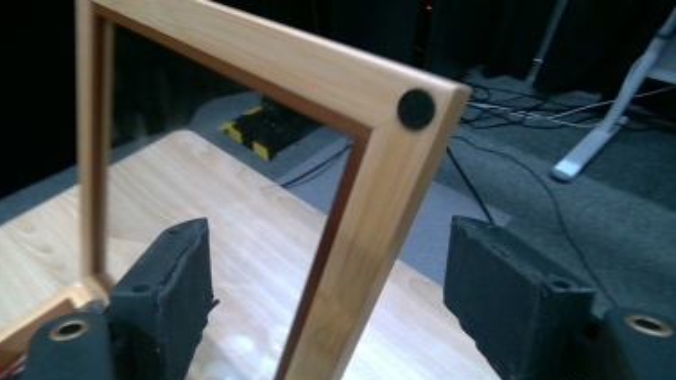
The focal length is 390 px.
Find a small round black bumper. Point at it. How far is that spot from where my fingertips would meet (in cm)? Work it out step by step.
Where the fingertips would meet: pixel (326, 237), depth ≈ 11.2 cm
Small round black bumper: pixel (416, 108), depth ≈ 10.5 cm
Ahead = object depth − fingertip depth = 10.5 − 11.2 = -0.7 cm
Right of the fingertips ≈ 2.4 cm
Down from the fingertips ≈ -3.5 cm
Distance = √(ahead² + right² + down²) = √((-0.7)² + 2.4² + (-3.5)²) = 4.3 cm
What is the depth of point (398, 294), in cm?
37.3
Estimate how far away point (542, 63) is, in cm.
171.2
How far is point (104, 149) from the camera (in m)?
0.252
